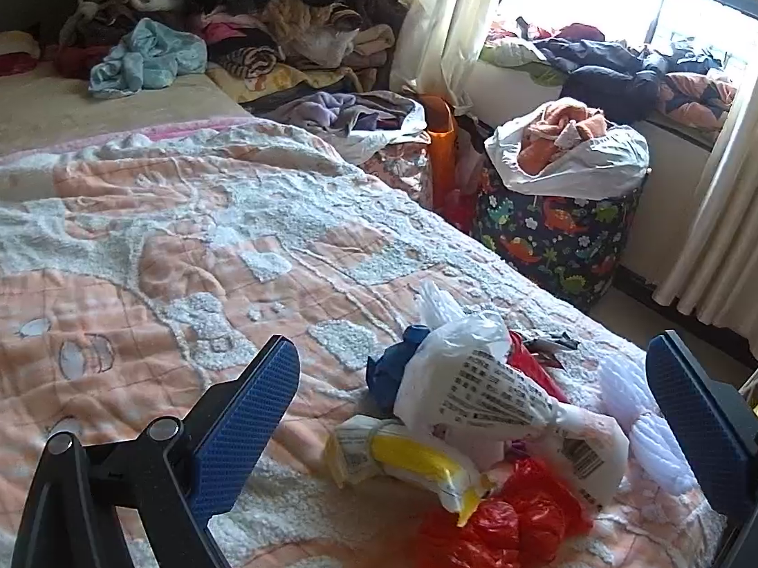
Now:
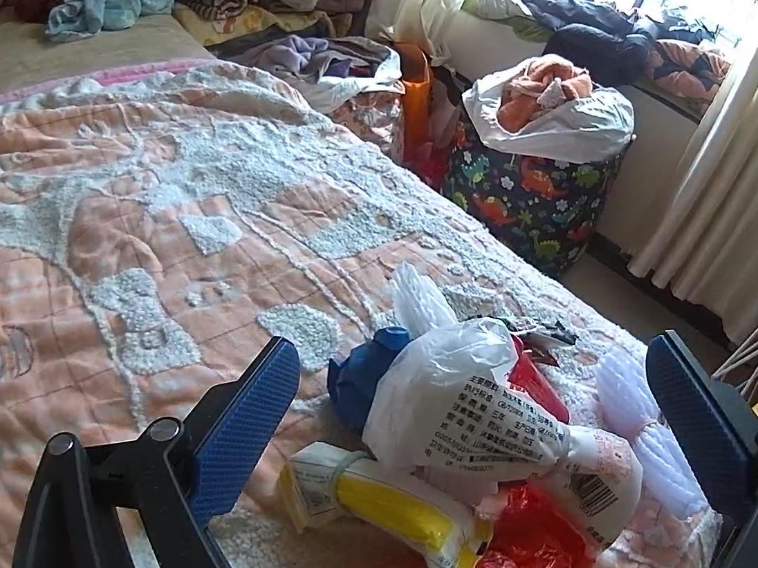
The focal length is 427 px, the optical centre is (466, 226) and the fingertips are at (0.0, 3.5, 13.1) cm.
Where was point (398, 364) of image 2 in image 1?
[420, 350]
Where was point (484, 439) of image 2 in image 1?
[484, 398]
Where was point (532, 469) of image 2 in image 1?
[526, 430]
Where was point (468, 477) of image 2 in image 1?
[475, 434]
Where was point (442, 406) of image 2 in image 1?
[451, 373]
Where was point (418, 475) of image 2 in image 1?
[436, 435]
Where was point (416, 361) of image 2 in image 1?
[433, 344]
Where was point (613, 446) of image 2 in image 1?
[597, 418]
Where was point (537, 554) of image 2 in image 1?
[531, 502]
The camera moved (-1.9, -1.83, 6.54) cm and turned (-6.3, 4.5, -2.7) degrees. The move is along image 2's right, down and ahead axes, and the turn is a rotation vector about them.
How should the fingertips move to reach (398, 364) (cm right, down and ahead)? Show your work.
In image 1: (420, 350)
Lens distortion: small
Corrected for the turn = (420, 350) rotated by (6.3, -4.5, 2.7) degrees = (383, 299)
Disparity in y = 299 - 364 = -65 px
Pixels from centre = 299 - 226 = 73 px
Depth = (focal length · move down - pixels from centre · move ahead) / disparity = (427 · (-1.83) - 73 · 6.54) / (-65) = (-781.41 - 477.42) / (-65) = -1258.83 / (-65) = 19.4 cm
Right of the camera ≈ -3.2 cm
Down from the camera ≈ 6.6 cm
Offset = (right, down, depth) - fingertips = (-3.2, 6.6, 19.4) - (0.0, 3.5, 13.1) = (-3.2, 3.1, 6.3) cm
Is that point where the fingertips would close? no
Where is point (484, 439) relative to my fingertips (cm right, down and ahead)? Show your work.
In image 1: (484, 398)
Lens distortion: significant, but it mostly cancels in the depth
Corrected for the turn = (484, 398) rotated by (6.3, -4.5, 2.7) degrees = (444, 345)
Disparity in y = 345 - 439 = -94 px
Pixels from centre = 345 - 226 = 119 px
Depth = (focal length · move down - pixels from centre · move ahead) / disparity = (427 · (-1.83) - 119 · 6.54) / (-94) = (-781.41 - 778.26) / (-94) = -1559.67 / (-94) = 16.6 cm
Right of the camera ≈ 0.8 cm
Down from the camera ≈ 9.1 cm
Offset = (right, down, depth) - fingertips = (0.8, 9.1, 16.6) - (0.0, 3.5, 13.1) = (0.8, 5.6, 3.5) cm
Is that point where the fingertips would close? no
